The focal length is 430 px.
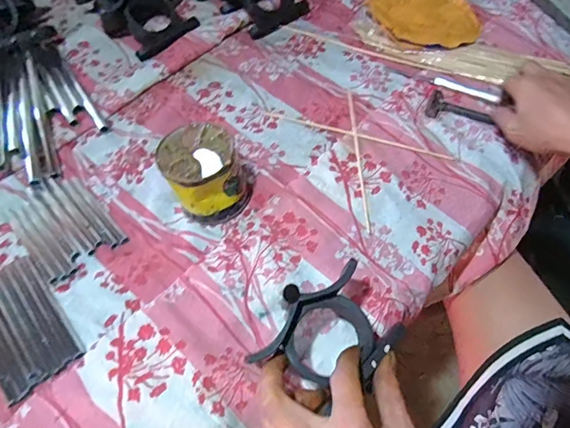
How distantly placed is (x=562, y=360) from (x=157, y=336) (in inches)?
15.62

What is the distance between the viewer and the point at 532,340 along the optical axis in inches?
16.49

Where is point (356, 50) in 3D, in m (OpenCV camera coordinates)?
(0.102, -0.229, 0.588)

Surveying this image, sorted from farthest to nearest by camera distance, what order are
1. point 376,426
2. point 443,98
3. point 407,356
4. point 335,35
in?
point 407,356 → point 335,35 → point 443,98 → point 376,426

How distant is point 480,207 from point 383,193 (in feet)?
0.342

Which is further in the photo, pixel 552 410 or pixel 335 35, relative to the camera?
pixel 335 35

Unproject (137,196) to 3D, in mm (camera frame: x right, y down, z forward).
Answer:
(-160, -20, 498)

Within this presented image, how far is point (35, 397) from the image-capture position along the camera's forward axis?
38.0cm

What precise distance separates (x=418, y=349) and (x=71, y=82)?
792mm

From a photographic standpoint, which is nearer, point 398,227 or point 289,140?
point 398,227

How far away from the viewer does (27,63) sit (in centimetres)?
61.0

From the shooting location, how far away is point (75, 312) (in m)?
0.417

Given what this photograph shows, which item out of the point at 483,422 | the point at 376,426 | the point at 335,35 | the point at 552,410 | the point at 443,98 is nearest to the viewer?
the point at 376,426

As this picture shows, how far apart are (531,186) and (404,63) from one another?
233mm

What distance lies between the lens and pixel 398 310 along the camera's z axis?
0.380 meters

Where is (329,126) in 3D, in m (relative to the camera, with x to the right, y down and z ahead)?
(0.055, -0.105, 0.511)

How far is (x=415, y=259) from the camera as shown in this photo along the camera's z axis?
0.404 m

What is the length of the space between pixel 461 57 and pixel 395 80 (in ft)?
0.309

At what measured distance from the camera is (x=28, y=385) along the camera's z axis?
386mm

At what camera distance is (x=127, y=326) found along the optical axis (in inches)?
15.65

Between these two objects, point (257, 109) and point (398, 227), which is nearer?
point (398, 227)

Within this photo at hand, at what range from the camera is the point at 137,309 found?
414 millimetres

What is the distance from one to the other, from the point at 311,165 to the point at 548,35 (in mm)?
409
